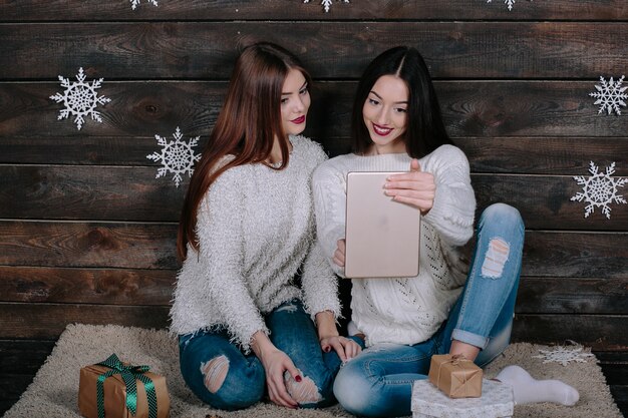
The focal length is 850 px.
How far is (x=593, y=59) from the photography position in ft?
7.38

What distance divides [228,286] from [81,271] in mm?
671

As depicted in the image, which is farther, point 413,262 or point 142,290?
point 142,290

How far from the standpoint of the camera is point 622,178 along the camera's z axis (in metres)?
2.31

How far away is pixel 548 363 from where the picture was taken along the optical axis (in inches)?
88.0

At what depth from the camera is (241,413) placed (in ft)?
6.27

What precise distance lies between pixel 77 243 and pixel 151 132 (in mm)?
389

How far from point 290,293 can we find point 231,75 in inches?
23.4

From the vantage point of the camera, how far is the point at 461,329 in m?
1.84

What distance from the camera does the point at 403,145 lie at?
2074 millimetres

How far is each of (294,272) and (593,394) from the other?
0.79 m

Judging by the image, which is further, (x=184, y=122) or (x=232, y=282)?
(x=184, y=122)

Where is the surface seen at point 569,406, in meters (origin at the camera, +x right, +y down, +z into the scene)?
(0.59, 0.46, 1.96)

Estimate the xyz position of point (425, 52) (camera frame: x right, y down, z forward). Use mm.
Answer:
(296, -414, 2250)

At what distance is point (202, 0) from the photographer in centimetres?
225

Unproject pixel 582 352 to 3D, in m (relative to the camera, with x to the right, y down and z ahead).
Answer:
(0.73, 0.39, 2.32)

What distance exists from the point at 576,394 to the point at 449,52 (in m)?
0.92

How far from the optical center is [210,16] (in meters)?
2.26

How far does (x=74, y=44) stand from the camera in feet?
7.57

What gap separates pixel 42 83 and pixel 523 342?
1.51 m
